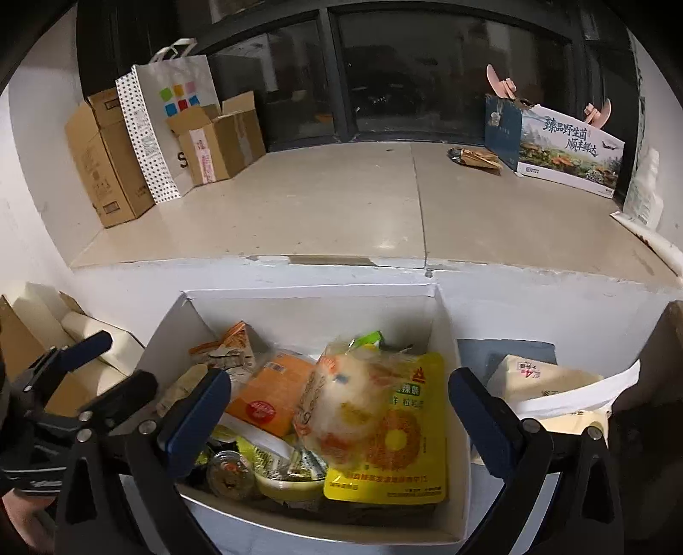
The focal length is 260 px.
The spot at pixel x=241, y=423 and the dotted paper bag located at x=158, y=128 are 658 millimetres apart.
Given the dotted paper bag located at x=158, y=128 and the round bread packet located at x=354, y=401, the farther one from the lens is the dotted paper bag.
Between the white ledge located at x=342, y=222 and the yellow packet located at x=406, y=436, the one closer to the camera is the yellow packet.
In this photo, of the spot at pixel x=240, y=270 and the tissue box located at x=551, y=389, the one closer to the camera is the tissue box located at x=551, y=389.
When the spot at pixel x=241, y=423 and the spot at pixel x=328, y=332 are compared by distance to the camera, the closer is the spot at pixel x=241, y=423.
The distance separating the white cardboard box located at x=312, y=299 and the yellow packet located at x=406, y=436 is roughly 152 millimetres.
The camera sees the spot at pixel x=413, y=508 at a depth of 162 millimetres.
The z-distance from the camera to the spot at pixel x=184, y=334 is 275 millimetres.
